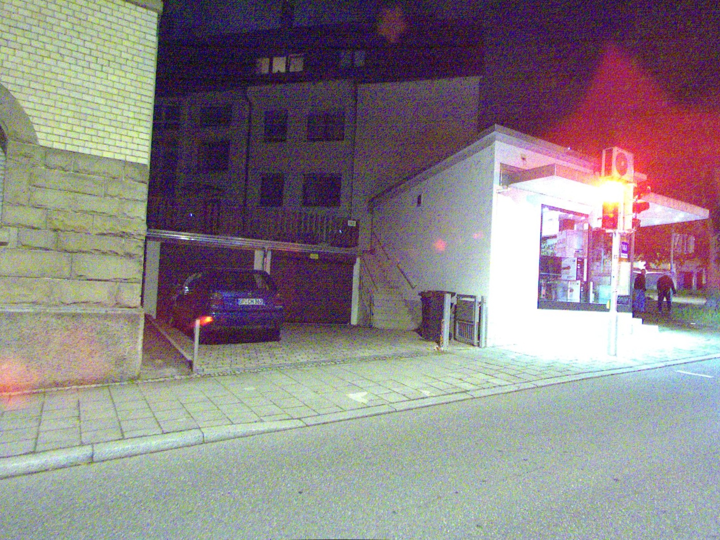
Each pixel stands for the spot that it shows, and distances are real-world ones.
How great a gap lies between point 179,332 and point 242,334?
1314 mm

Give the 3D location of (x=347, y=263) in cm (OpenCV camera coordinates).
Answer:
(-41, -18, 1377)

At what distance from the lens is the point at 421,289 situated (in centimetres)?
1200

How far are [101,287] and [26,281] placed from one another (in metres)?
0.75

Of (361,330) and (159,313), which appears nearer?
(361,330)

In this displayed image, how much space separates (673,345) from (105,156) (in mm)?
11104

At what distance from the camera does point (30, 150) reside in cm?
488

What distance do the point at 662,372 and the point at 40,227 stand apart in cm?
901

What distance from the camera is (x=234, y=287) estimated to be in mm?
8019

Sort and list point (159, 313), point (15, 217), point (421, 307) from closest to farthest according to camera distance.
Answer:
point (15, 217)
point (421, 307)
point (159, 313)

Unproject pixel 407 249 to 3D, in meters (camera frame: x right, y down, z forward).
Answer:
(1.39, -0.56, 13.08)

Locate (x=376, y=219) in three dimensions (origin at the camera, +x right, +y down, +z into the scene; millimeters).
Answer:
(582, -1748, 16094)

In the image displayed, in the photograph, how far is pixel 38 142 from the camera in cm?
497

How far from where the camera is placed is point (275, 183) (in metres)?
22.7

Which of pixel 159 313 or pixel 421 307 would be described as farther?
pixel 159 313

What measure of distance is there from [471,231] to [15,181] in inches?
312

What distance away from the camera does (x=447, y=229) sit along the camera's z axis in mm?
10751

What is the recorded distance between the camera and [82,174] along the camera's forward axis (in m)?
5.14

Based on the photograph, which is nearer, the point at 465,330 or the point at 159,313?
the point at 465,330

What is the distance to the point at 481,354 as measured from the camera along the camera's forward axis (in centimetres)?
784

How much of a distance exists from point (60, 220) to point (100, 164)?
0.79 metres

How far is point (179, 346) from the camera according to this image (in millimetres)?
7461

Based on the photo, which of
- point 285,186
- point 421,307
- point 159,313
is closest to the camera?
point 421,307
